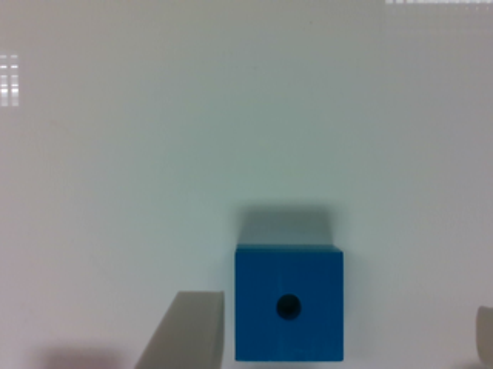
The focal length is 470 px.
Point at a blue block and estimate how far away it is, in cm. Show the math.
Pixel: (290, 289)
Edges: (236, 302), (342, 302)
Span in pixels = 342 − 236 = 106 px
Actual span ≈ 6.7 cm
Distance = focal length × actual span / span in pixels = 470 × 6.7 / 106 = 29.7 cm
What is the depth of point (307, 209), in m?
0.32
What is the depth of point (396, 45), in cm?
31.9
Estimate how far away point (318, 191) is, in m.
0.32
